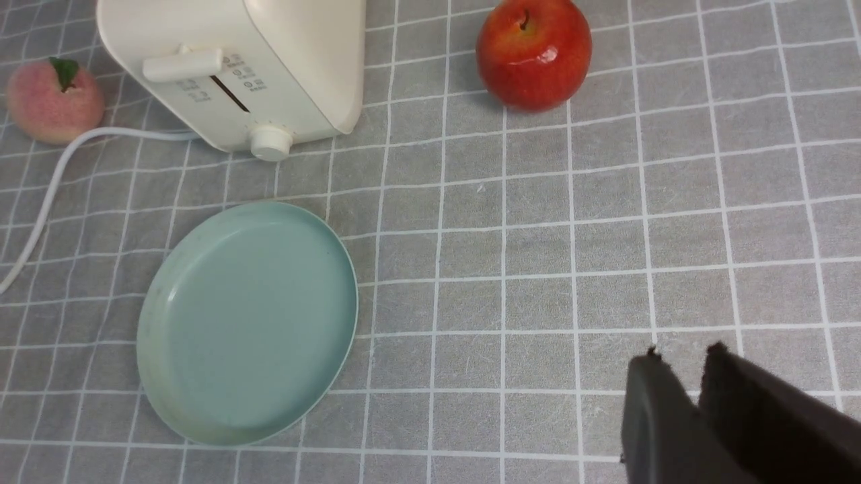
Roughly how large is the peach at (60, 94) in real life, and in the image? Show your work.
Real size ~ 7.9 cm
Edge pixels: (14, 121), (93, 76)
Apparent size = sqrt((93 - 14)**2 + (121 - 76)**2) = 91 px
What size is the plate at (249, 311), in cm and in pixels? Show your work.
Real size ~ 18.7 cm
Edge pixels: (173, 430), (319, 219)
Apparent size = sqrt((319 - 173)**2 + (430 - 219)**2) = 257 px
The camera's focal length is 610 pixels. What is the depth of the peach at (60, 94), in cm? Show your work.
Distance = focal length * real size / apparent size = 610 * 7.9 / 91 = 53.0 cm
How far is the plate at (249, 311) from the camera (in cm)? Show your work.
Distance = focal length * real size / apparent size = 610 * 18.7 / 257 = 44.4 cm
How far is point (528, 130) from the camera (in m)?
0.46
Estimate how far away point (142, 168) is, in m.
0.56
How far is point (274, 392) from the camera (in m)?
0.45
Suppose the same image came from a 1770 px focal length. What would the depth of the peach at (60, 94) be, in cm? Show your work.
Distance = focal length * real size / apparent size = 1770 * 7.9 / 91 = 153.7 cm
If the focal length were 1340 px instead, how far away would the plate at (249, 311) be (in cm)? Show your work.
Distance = focal length * real size / apparent size = 1340 * 18.7 / 257 = 97.5 cm
